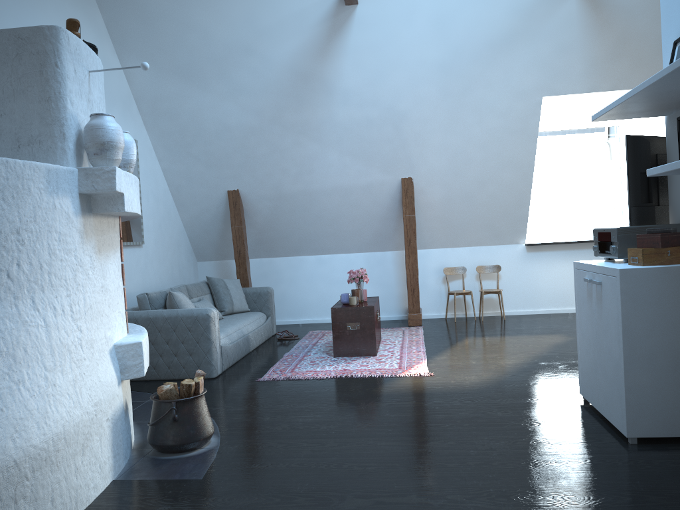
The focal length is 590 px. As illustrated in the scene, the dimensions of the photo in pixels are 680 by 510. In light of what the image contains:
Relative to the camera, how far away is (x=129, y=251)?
21.1 feet

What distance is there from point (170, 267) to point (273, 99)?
8.28 feet

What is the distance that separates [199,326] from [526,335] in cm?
347

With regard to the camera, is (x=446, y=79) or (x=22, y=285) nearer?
(x=22, y=285)

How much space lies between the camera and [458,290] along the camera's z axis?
7867 millimetres

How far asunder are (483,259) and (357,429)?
192 inches

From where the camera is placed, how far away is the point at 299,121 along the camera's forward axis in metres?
6.82

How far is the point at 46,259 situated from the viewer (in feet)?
8.92

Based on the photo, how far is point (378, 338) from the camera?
6103mm

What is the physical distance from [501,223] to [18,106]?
6027mm

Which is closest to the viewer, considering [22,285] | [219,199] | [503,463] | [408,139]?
[22,285]

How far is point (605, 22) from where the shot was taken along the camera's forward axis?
5.88 m

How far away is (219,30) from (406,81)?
6.74 feet

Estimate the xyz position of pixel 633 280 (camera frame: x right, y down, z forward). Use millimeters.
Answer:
(1516, 132, 3038)

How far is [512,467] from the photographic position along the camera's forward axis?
286 cm

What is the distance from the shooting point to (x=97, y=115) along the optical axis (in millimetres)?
3032

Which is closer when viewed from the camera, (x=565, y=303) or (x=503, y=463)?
(x=503, y=463)

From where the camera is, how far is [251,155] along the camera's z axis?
282 inches

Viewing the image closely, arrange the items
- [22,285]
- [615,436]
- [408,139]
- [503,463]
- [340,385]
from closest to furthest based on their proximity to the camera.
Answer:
[22,285] < [503,463] < [615,436] < [340,385] < [408,139]

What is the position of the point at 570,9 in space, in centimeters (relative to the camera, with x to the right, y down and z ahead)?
(227, -242, 582)

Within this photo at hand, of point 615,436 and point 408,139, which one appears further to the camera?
point 408,139

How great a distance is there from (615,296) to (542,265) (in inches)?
193

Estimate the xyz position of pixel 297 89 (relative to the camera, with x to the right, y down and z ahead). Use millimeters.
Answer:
(-469, -1843, 6550)
